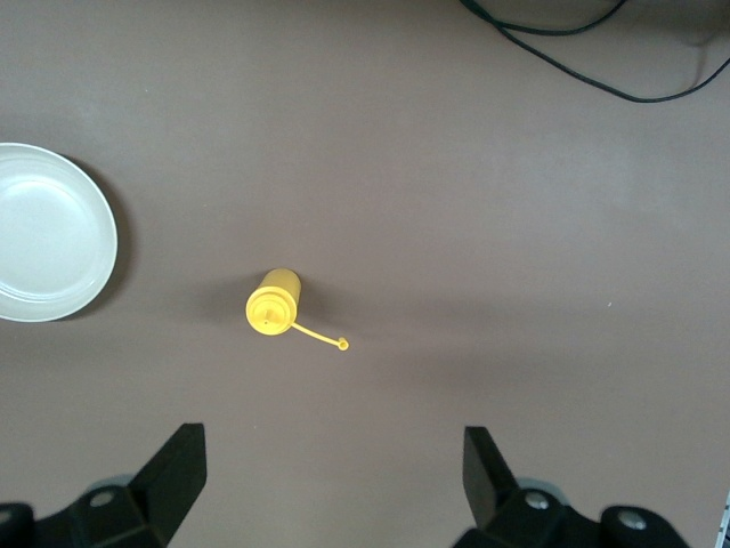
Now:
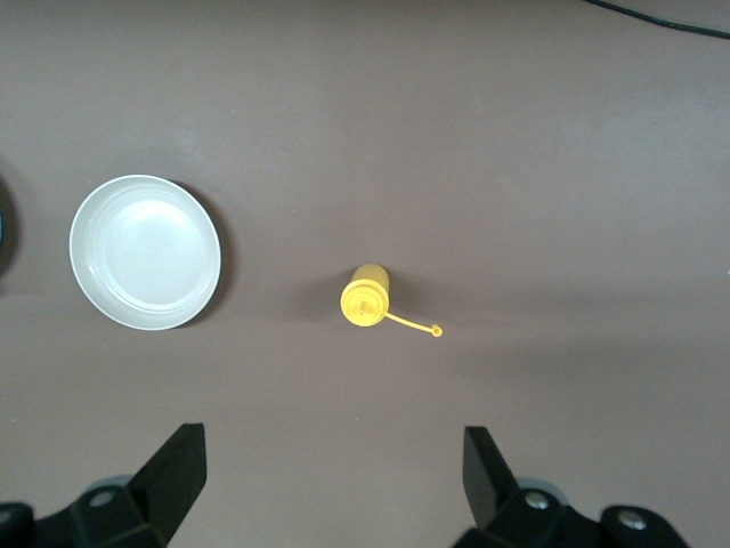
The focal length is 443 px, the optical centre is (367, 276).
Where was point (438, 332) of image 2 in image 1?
[344, 346]
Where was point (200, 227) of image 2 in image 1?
[94, 212]
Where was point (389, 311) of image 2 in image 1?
[296, 321]
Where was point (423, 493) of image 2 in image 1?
[317, 505]
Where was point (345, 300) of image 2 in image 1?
[250, 307]
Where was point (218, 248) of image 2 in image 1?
[114, 237]
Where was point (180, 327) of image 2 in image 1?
[61, 320]
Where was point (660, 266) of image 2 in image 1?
[555, 295]
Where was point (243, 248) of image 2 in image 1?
[144, 239]
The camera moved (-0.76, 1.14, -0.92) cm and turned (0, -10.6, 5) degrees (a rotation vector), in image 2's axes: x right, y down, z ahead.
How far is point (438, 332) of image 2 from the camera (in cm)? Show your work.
Match in image 1: (344, 346)
Lens distortion: small
Corrected for the turn = (344, 346) rotated by (0, 10.6, -5) degrees = (433, 345)
Disparity in y = 345 - 332 = 13 px
Pixels from centre = 345 - 276 = 69 px
Depth = (focal length * move down - pixels from centre * move ahead) / disparity = (443 * 1.14 - 69 * (-0.92)) / 13 = (505.02 - (-63.48)) / 13 = 568.5 / 13 = 43.7 cm
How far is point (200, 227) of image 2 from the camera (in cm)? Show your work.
Match in image 1: (94, 212)
Lens distortion: small
Corrected for the turn = (94, 212) rotated by (0, 10.6, -5) degrees = (193, 236)
Disparity in y = 236 - 227 = 9 px, too small to triangulate
Depth by eye: about 56.1 cm
